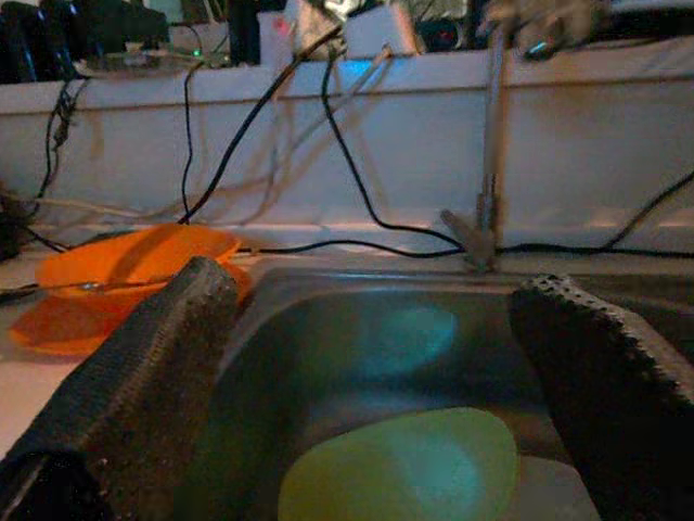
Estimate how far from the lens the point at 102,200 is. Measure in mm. 618 mm
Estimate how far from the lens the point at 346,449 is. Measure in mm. 472 mm
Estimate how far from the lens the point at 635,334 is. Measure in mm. 69 mm
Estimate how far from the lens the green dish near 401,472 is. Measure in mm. 413 mm
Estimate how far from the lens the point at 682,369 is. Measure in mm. 62 mm
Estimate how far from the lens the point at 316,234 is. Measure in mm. 583 mm
